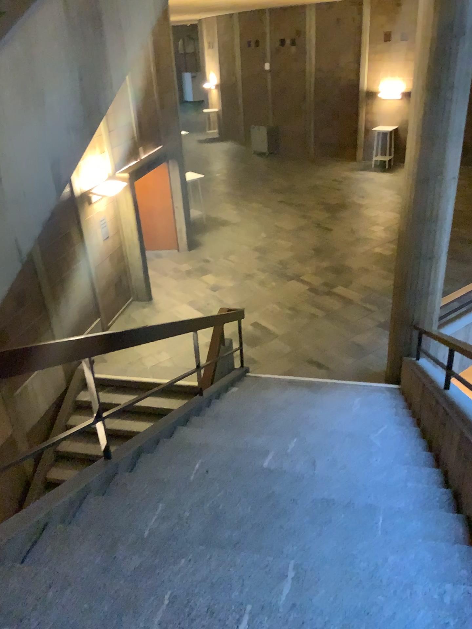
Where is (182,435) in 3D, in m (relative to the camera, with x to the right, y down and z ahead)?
(-0.40, 0.97, 3.96)

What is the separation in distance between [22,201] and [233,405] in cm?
296

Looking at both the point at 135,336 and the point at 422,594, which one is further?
the point at 135,336

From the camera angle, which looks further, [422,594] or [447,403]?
[447,403]

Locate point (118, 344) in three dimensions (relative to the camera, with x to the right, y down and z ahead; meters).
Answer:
(-0.66, 0.20, 2.93)

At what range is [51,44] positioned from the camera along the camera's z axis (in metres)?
2.62

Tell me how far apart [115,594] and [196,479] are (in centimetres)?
117

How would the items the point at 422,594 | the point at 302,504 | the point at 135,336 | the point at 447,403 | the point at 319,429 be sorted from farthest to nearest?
the point at 319,429 > the point at 447,403 > the point at 135,336 > the point at 302,504 > the point at 422,594

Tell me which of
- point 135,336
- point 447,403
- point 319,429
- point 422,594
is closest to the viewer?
point 422,594

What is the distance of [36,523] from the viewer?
7.50ft

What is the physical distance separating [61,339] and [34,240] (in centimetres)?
51

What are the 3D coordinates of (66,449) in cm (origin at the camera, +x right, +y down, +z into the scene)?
(-92, 77, 283)

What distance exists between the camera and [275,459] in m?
3.46

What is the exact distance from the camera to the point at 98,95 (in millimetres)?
3178

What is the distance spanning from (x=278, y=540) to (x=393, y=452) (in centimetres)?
165

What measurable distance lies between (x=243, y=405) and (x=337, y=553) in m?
2.66

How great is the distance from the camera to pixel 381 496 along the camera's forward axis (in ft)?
9.53

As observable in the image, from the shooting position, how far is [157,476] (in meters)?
3.07

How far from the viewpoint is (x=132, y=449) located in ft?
11.1

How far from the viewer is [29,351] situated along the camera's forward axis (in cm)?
226

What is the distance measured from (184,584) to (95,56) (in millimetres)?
2877

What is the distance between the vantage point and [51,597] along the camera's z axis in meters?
1.88
